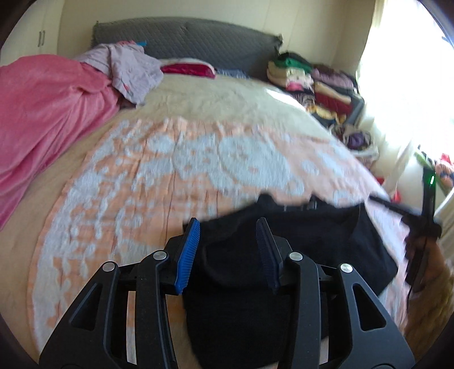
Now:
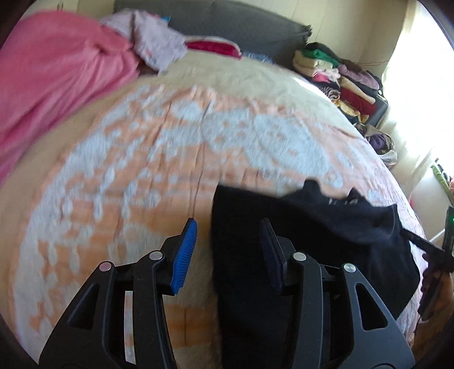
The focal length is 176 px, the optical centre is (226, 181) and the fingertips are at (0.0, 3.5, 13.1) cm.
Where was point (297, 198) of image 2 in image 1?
[251, 211]
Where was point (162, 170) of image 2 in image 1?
[143, 197]
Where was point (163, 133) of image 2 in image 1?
[141, 167]
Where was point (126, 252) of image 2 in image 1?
[121, 259]
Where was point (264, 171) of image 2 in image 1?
[223, 190]
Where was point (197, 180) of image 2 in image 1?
[168, 203]
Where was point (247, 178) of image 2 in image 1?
[209, 198]
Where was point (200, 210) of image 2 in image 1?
[171, 226]
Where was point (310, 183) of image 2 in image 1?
[263, 196]
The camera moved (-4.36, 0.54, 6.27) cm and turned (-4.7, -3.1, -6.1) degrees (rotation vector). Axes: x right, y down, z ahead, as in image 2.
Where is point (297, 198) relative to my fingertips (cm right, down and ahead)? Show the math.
Match in image 1: (251, 211)
Lens distortion: too large to triangulate
Depth ≈ 20.7 cm
Right of the camera ≈ 8.9 cm
Down from the camera ≈ 2.2 cm
From the fingertips = (right, down, depth) − fingertips = (8.9, 2.2, 20.7) − (0.0, 3.5, 13.1) = (8.9, -1.3, 7.6) cm
Between the fingers? no
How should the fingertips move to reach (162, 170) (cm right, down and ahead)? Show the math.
Match in image 1: (143, 197)
Lens distortion: small
With the camera's turn undone = (143, 197) rotated by (4.7, 3.1, 6.1) degrees = (154, 174)
Shift in x = 154 − 162 = -8 px, too small to triangulate
Depth ≈ 21.3 cm
Right of the camera ≈ -8.1 cm
Down from the camera ≈ -1.4 cm
From the fingertips = (right, down, depth) − fingertips = (-8.1, -1.4, 21.3) − (0.0, 3.5, 13.1) = (-8.1, -4.9, 8.2) cm
Between the fingers? no
